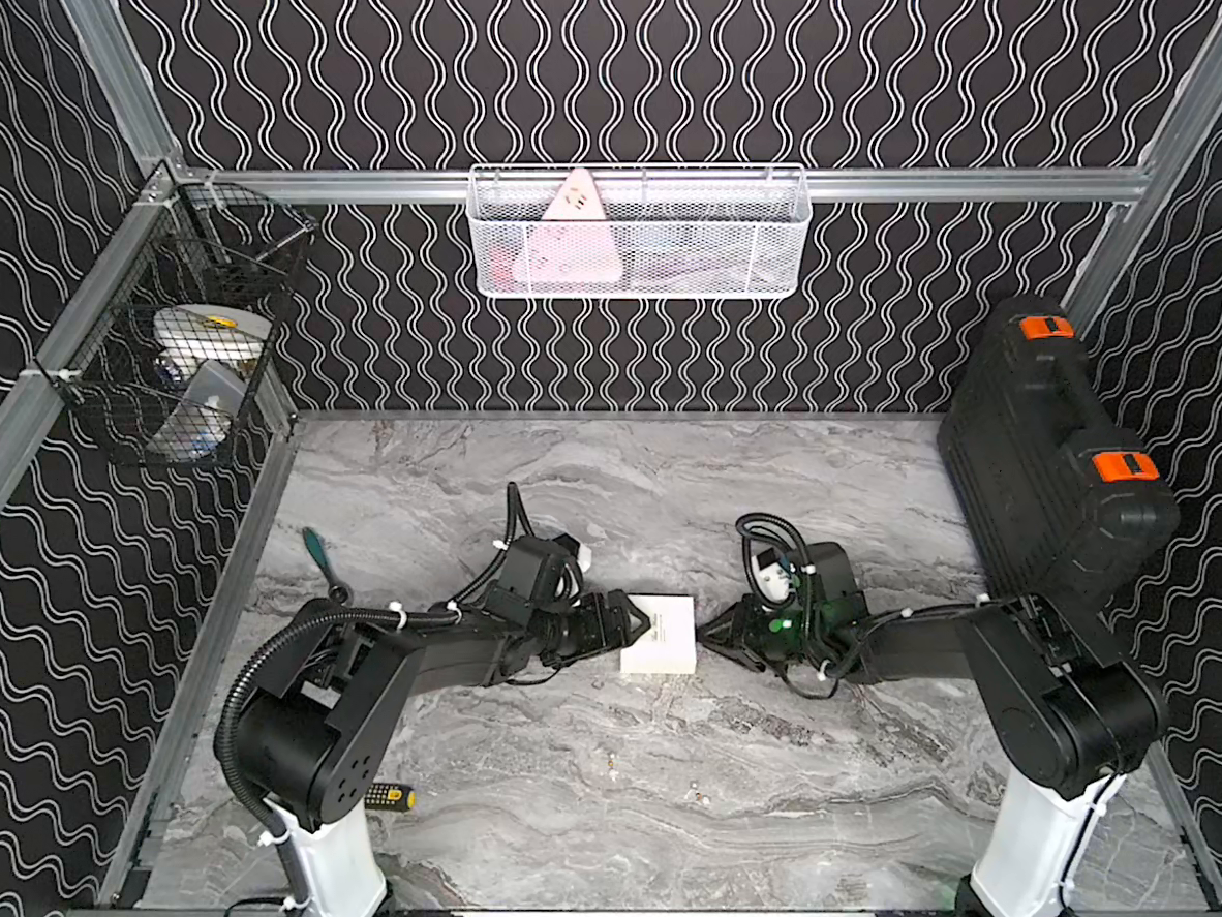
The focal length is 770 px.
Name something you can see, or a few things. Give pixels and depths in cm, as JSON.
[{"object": "black plastic tool case", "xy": [1025, 435], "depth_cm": 92.7}, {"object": "black wire mesh basket", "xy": [176, 359], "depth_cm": 84.0}, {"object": "pink triangular card", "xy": [576, 241], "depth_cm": 87.9}]
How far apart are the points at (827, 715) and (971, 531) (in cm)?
35.1
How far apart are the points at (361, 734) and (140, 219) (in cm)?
71.3
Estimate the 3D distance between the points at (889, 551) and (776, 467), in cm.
20.5
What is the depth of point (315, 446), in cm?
119.0
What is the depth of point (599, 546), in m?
1.070
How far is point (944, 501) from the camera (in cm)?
112.8
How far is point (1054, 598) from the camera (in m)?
0.563
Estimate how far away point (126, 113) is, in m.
0.865
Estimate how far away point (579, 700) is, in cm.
93.6
